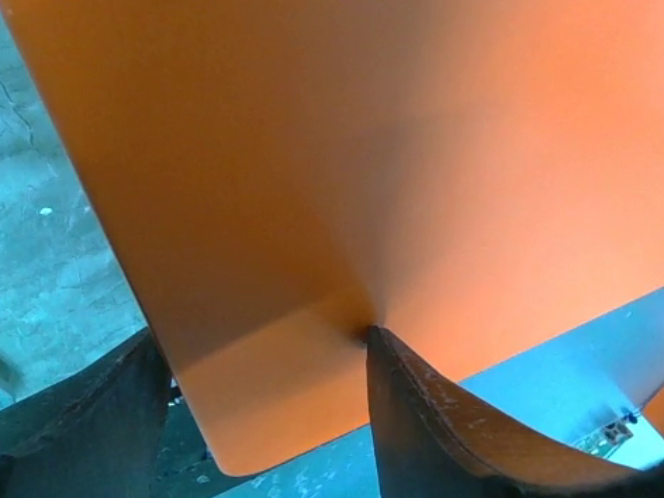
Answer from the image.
- Which lies at the greater depth: pixel [217, 80] or pixel [376, 429]?
- pixel [376, 429]
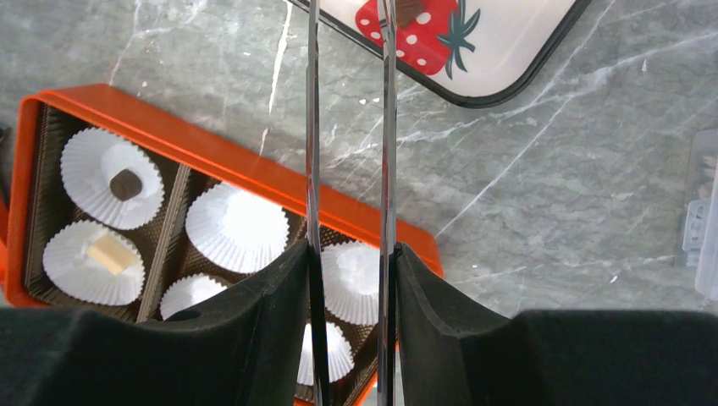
- Which lies at the greater depth: pixel [234, 181] or pixel [94, 276]?
- pixel [94, 276]
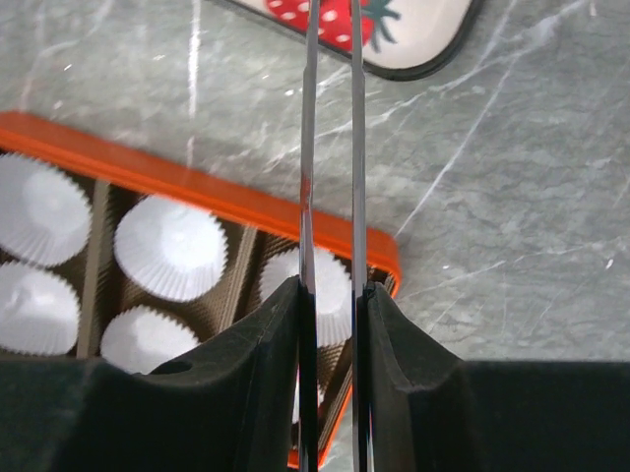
- Which lies at the greater depth: pixel [123, 273] or pixel [565, 93]?
- pixel [123, 273]
